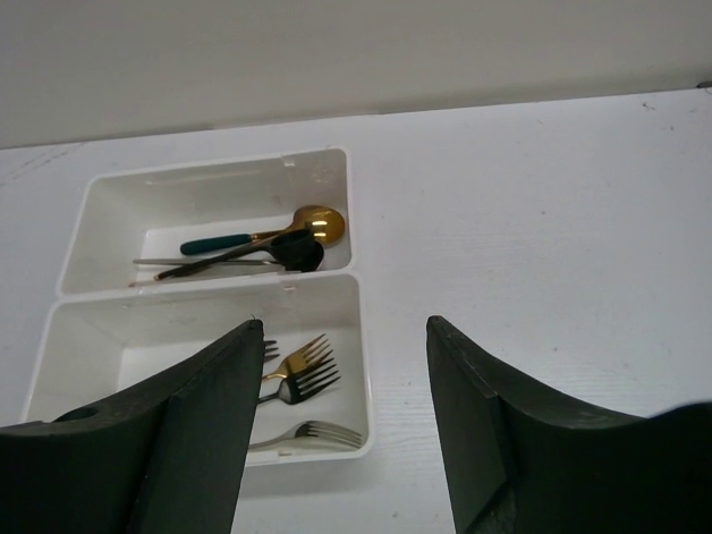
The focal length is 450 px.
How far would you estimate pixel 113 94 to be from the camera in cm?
55.2

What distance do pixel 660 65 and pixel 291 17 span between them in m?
0.437

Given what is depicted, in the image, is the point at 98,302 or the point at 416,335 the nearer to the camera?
the point at 98,302

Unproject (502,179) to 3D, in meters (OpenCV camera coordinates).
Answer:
(0.167, -0.099, 0.507)

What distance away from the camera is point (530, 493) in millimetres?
60

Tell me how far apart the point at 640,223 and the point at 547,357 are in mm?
185

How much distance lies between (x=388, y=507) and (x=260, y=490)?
0.358ft

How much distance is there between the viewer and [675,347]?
1.298 ft

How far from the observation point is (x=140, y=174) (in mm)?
446

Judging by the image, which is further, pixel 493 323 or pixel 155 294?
pixel 493 323

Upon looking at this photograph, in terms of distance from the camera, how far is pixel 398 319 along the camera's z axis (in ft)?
1.442

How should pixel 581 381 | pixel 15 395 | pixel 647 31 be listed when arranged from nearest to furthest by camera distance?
pixel 581 381 → pixel 15 395 → pixel 647 31

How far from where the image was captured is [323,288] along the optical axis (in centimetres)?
37.8

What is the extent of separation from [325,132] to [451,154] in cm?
16.3

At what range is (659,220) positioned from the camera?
0.459 meters

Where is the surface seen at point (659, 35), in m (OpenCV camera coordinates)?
(0.342, -0.261, 0.497)

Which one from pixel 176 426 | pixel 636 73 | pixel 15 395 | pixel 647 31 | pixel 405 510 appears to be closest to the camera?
pixel 176 426

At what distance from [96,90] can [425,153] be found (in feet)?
1.341

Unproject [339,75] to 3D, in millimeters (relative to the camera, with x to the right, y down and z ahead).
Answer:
(-20, -229, 535)

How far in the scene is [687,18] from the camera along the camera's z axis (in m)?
0.480

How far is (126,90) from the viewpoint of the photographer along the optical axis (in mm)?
547

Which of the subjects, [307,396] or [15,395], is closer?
[307,396]

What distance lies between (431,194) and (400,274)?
0.109 metres
